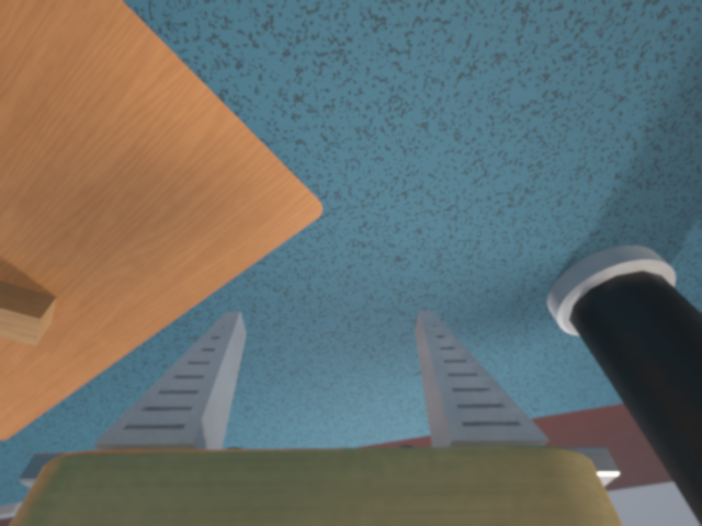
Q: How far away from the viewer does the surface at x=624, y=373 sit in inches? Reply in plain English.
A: It's roughly 9.5 inches from the lens.
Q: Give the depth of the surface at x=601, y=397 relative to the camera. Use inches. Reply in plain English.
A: I'd say 17.4 inches.
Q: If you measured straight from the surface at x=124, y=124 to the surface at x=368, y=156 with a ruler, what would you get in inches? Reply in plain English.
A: About 5.3 inches, straight-line.
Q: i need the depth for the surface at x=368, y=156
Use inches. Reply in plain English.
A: I'd say 8.5 inches.
